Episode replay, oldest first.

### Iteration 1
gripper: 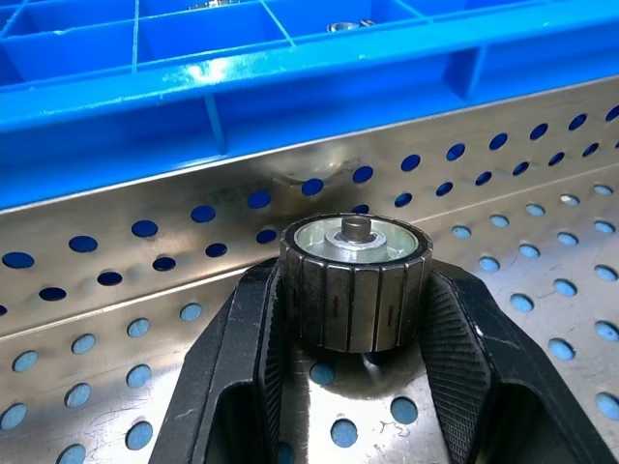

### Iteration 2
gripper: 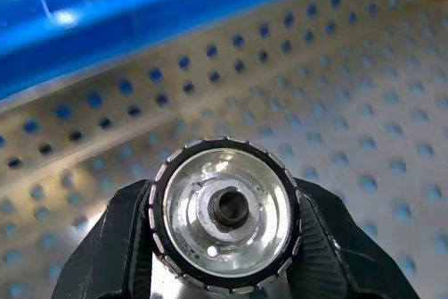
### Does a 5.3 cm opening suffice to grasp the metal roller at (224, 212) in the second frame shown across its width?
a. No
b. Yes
b

